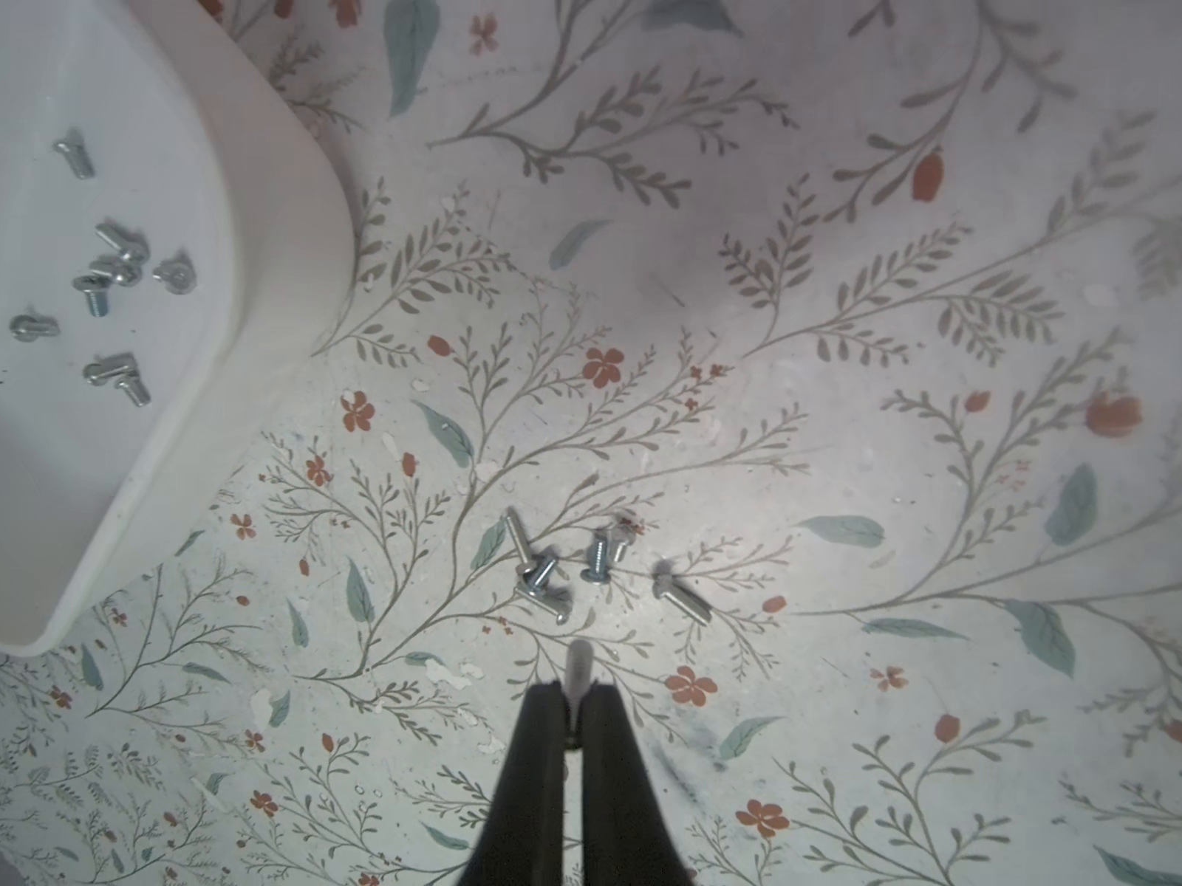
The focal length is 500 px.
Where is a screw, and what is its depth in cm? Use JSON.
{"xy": [668, 592], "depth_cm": 18.2}
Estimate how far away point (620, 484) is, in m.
0.182
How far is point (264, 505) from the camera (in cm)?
23.4
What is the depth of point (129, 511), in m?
0.158
